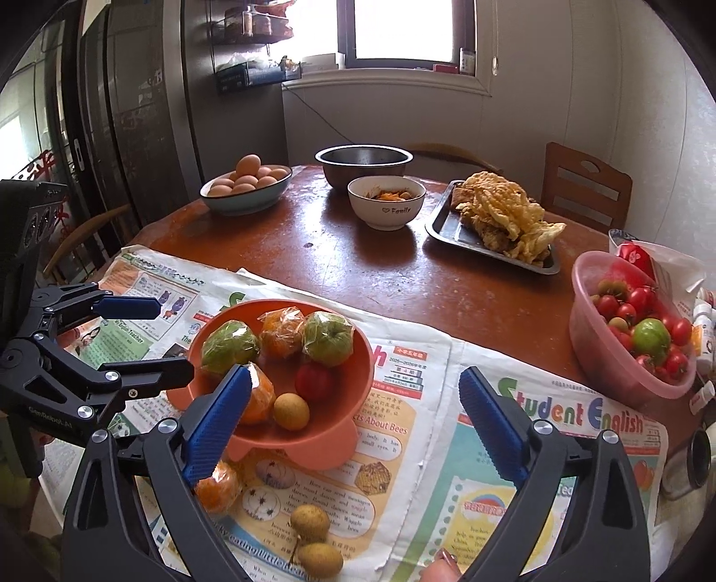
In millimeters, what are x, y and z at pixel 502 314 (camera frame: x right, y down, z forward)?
(160, 20, 267)

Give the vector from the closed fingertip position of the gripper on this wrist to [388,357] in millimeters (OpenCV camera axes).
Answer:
(28, 16, 102)

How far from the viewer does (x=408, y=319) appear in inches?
10.48

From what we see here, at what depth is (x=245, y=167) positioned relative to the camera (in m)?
0.46

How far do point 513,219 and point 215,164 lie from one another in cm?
91.0

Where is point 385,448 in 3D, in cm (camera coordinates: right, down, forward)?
(2.2, 10.8, 17.2)

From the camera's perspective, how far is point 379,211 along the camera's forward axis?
351 millimetres

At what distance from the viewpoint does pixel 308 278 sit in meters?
0.32

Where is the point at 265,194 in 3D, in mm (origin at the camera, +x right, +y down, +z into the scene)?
(-152, -174, 428)

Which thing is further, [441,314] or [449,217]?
[449,217]

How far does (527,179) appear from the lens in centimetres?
93.8

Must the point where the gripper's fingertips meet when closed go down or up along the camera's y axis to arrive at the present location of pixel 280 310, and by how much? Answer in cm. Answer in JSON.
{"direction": "up", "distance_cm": 2.4}

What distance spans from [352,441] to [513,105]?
1.24 m

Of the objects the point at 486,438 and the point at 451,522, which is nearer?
the point at 486,438

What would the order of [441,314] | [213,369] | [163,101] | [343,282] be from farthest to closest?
[163,101]
[343,282]
[441,314]
[213,369]

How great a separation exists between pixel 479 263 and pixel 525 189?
3.154 feet

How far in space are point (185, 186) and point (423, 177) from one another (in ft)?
3.10

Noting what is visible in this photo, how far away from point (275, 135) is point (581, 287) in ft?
4.06

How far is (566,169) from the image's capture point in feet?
2.26

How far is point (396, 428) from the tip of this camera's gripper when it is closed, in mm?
86

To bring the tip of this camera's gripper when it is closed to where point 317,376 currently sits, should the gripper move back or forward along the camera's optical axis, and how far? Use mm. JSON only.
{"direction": "forward", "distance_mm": 62}

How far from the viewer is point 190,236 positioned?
1.344ft

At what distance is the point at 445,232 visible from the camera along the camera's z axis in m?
0.39

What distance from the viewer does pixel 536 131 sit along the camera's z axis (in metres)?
0.80

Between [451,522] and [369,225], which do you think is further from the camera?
[369,225]

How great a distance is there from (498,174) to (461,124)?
0.27m

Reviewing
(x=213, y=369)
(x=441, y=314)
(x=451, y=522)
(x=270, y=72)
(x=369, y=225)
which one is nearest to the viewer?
(x=451, y=522)
